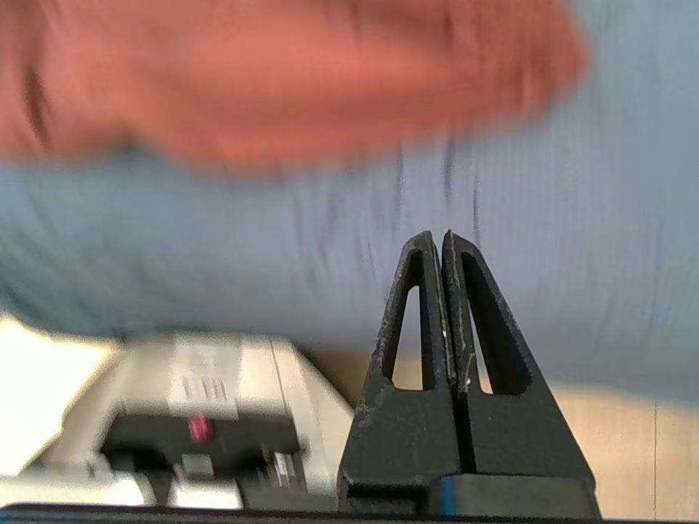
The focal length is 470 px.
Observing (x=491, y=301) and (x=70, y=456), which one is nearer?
(x=491, y=301)

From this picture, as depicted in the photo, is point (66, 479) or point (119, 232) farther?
point (66, 479)

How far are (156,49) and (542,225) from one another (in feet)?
1.026

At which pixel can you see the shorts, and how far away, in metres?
(271, 80), 0.335 metres

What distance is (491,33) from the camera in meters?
0.298

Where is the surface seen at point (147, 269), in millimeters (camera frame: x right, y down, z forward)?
(-177, 7, 432)

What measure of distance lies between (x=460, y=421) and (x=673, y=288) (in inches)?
12.10

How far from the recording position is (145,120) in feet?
1.180

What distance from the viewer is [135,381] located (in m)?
0.733

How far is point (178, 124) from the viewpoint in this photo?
1.164 ft

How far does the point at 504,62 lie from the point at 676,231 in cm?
16.6

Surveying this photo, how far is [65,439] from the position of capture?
0.735m

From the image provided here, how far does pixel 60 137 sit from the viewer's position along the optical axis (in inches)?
15.13

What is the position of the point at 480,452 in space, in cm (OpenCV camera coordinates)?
(2.0, 2.9, 7.0)

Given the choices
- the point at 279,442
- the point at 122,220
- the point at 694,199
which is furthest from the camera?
the point at 279,442

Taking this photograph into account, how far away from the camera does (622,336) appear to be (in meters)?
0.332

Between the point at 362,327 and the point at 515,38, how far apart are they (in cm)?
25.3

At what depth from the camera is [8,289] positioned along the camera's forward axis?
1.805 ft
